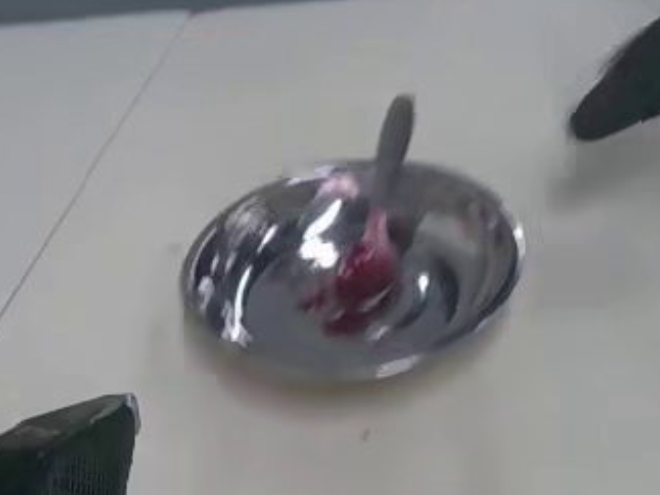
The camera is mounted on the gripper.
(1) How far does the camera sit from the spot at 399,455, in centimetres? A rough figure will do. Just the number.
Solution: 28
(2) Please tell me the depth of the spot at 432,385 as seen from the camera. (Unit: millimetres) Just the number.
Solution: 302
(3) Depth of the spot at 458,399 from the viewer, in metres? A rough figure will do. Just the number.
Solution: 0.29
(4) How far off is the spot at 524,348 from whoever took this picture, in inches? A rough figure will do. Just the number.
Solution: 12
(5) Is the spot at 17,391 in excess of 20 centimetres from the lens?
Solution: Yep
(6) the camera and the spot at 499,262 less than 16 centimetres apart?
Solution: Nope
